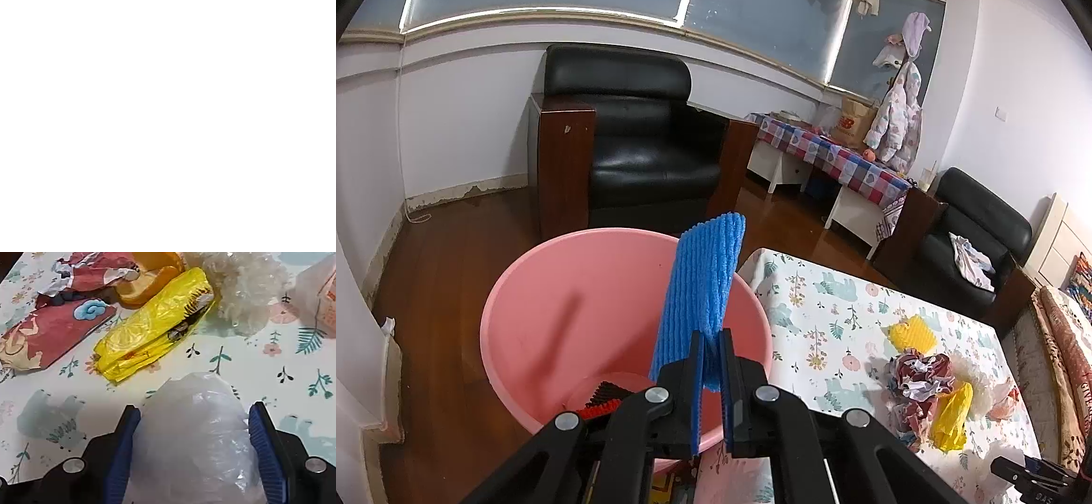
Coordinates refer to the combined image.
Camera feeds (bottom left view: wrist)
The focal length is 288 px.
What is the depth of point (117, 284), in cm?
20.7
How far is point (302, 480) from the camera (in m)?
0.07
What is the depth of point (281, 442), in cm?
8.7
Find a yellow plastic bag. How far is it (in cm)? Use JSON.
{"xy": [154, 324], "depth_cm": 18.1}
